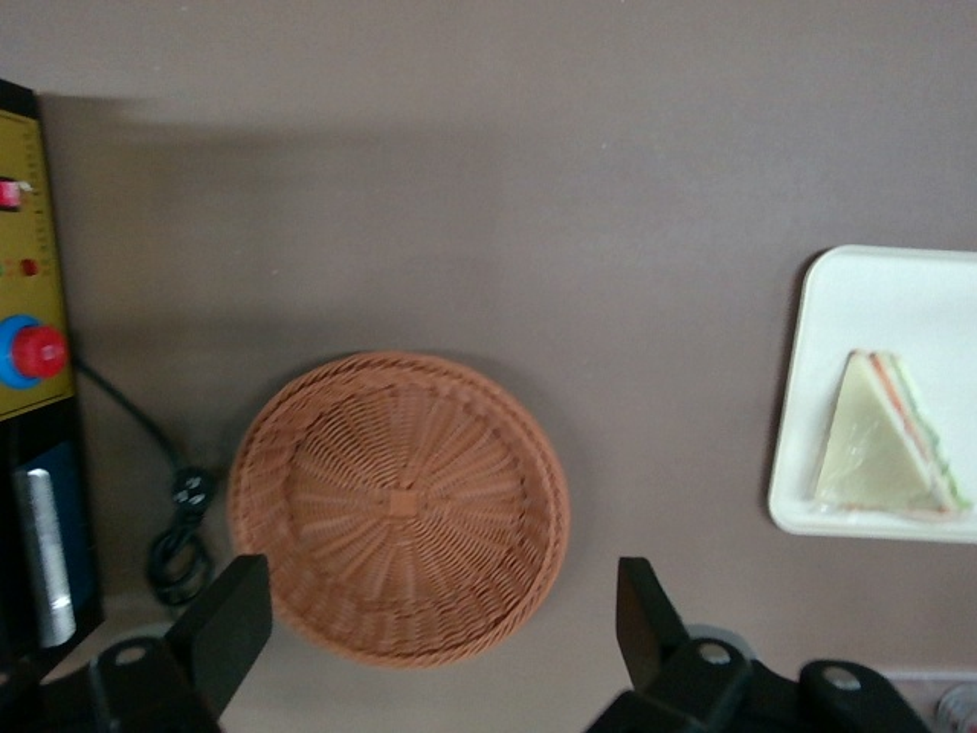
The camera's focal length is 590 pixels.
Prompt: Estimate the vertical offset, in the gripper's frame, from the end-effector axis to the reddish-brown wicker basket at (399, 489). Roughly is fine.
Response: Move 5 inches down.

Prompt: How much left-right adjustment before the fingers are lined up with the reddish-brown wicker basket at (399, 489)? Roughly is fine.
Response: Should be 3 inches left.

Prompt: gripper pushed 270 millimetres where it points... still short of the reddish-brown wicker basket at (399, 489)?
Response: yep

